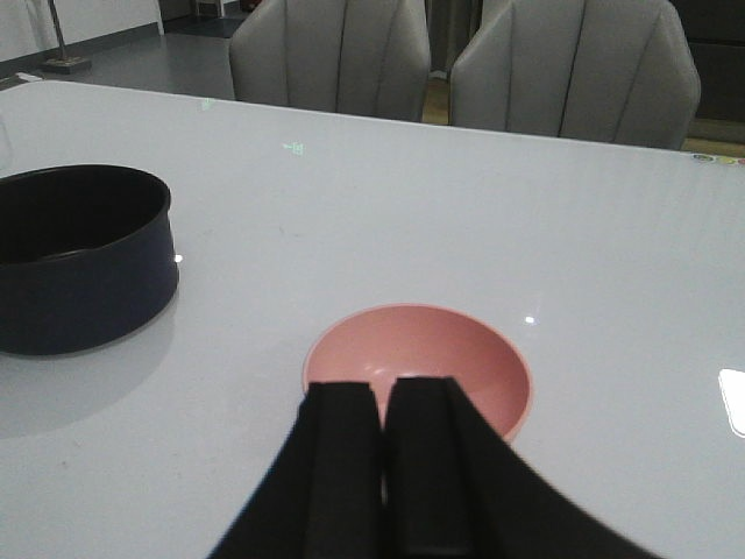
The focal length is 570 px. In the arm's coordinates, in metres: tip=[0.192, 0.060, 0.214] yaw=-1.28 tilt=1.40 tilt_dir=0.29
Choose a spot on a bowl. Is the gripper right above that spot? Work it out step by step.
Bowl: pixel (381, 344)
Going straight down, the gripper lands at: (383, 423)
Offset right in the image ≈ 0.000 m
Offset up in the image ≈ 0.229 m
Image right, in the arm's axes = (cos(yaw), sin(yaw)) = (cos(-1.28), sin(-1.28)) = (0.287, -0.958)
Image up, in the arm's axes = (-sin(yaw), cos(yaw)) = (0.958, 0.287)
Move = offset right × image right + offset up × image up = 0.000 × (0.287, -0.958) + 0.229 × (0.958, 0.287) = (0.219, 0.066) m
Target = tip + move = (0.192, 0.060) + (0.219, 0.066) = (0.411, 0.126) m
Distance to move = √(0.219² + 0.066²) = 0.229 m
Lined up (within 0.02 m)? 0.229 ≥ 0.02, so no
